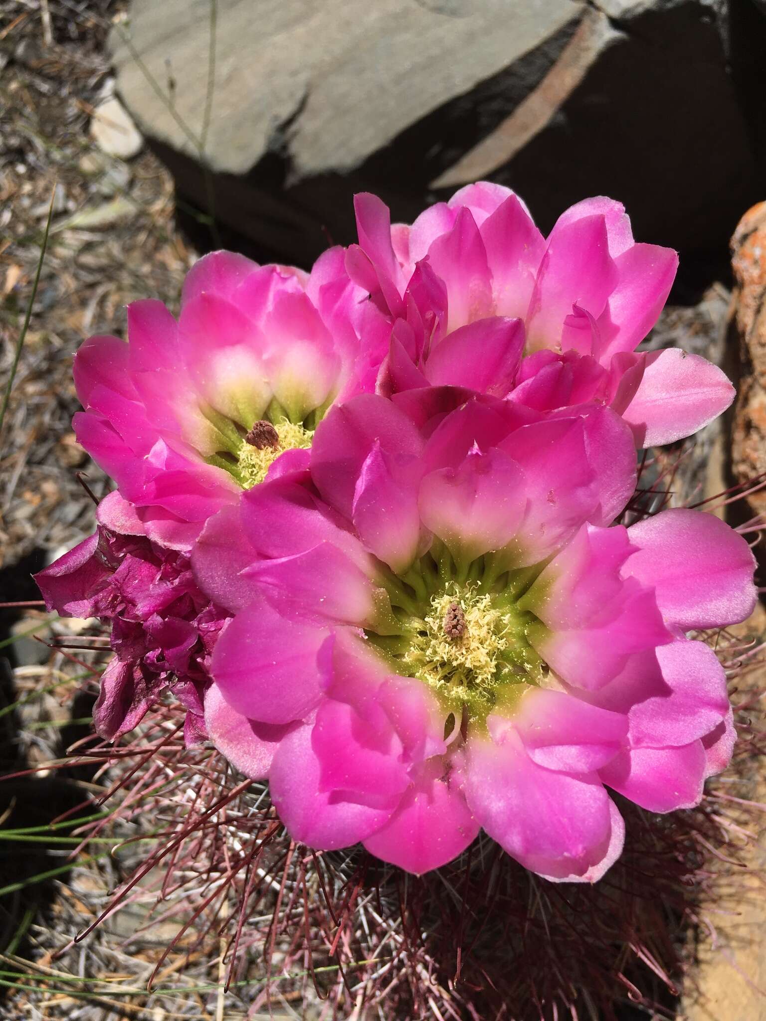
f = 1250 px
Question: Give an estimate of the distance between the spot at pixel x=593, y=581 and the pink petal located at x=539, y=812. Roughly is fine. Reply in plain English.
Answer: Straight-line distance, the spot at pixel x=593, y=581 to the pink petal located at x=539, y=812: 35 millimetres.

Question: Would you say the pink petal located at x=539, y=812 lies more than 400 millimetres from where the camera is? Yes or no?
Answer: No

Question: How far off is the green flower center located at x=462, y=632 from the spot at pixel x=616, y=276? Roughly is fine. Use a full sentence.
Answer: The real-world distance between the spot at pixel x=616, y=276 and the green flower center located at x=462, y=632 is approximately 63 millimetres.

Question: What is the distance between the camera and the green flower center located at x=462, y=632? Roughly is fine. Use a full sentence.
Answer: Relative to the camera, the green flower center located at x=462, y=632 sits at a depth of 207 millimetres.

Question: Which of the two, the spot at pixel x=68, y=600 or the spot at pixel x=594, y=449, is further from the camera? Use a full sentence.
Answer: Comparing the spot at pixel x=68, y=600 with the spot at pixel x=594, y=449, the object at greater depth is the spot at pixel x=68, y=600.

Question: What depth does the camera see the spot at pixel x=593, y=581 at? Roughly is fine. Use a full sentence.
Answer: The spot at pixel x=593, y=581 sits 186 millimetres from the camera.

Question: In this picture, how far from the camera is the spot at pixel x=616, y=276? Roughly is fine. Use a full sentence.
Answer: The picture puts the spot at pixel x=616, y=276 at a depth of 200 millimetres.

